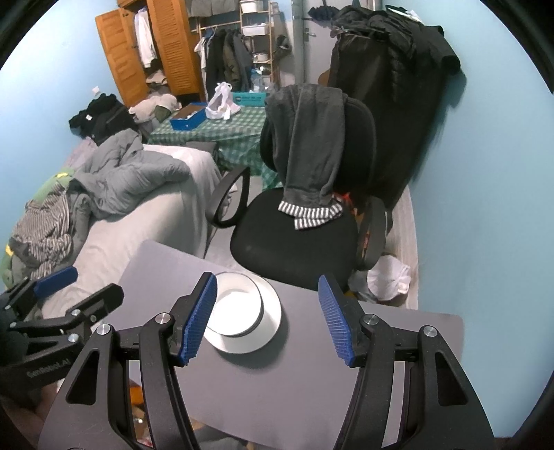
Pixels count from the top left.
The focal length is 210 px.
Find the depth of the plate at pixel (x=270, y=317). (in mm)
372 mm.

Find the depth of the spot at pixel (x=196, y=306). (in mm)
88 mm.

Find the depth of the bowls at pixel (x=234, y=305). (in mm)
316 mm.

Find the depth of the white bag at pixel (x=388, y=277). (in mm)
752 mm.

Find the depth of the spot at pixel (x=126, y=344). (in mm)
65 mm.

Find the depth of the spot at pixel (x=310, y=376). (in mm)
341 mm.

